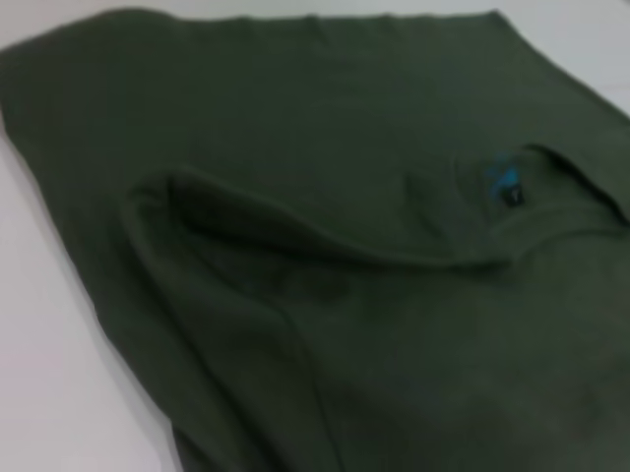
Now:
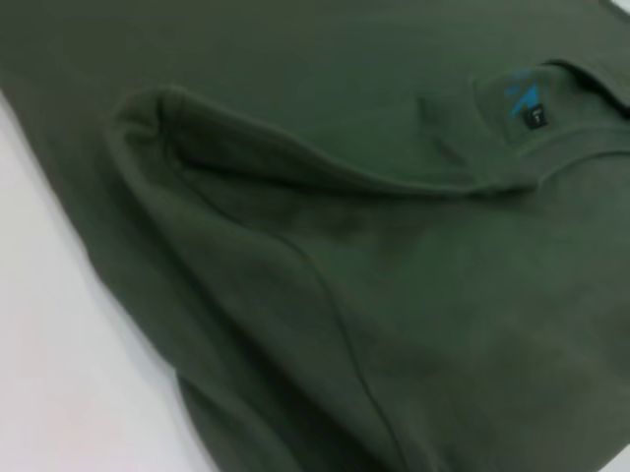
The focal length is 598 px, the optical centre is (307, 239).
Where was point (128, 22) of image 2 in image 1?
[142, 94]
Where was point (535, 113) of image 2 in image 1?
[514, 192]
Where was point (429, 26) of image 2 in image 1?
[418, 103]
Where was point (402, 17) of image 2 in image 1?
[393, 94]
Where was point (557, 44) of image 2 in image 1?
[536, 124]
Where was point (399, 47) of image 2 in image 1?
[389, 123]
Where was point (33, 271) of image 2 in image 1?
[47, 331]
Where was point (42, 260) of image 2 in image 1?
[55, 320]
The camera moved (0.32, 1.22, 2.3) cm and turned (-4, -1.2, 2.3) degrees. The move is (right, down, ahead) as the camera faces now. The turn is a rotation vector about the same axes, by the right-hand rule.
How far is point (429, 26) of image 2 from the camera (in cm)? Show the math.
Match in image 1: (418, 103)
Lens distortion: small
Corrected for the turn = (418, 103) rotated by (4, 1.2, -2.3) degrees = (427, 53)
Disparity in y = 53 - 26 = 27 px
Pixels from centre = 53 - 239 = -186 px
Depth = (focal length × move down - pixels from centre × move ahead) / disparity = (598 × 1.22 - (-186) × 2.3) / 27 = (729.56 - (-427.8)) / 27 = 1157.36 / 27 = 42.9 cm
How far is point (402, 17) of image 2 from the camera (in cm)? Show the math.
Match in image 1: (393, 94)
Lens distortion: small
Corrected for the turn = (393, 94) rotated by (4, 1.2, -2.3) degrees = (401, 45)
Disparity in y = 45 - 17 = 28 px
Pixels from centre = 45 - 239 = -194 px
Depth = (focal length × move down - pixels from centre × move ahead) / disparity = (598 × 1.22 - (-194) × 2.3) / 28 = (729.56 - (-446.2)) / 28 = 1175.76 / 28 = 42.0 cm
